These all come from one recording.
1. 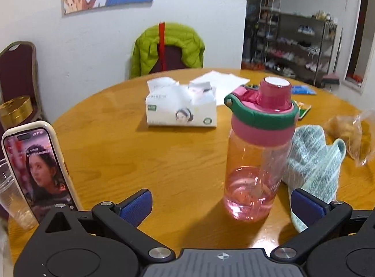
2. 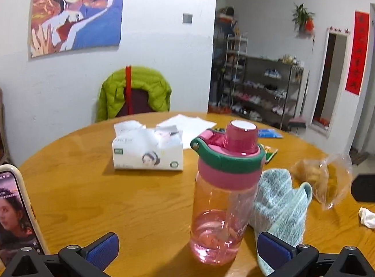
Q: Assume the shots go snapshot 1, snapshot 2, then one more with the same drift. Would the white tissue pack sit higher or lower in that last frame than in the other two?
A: lower
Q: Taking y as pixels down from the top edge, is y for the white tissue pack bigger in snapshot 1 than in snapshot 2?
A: no
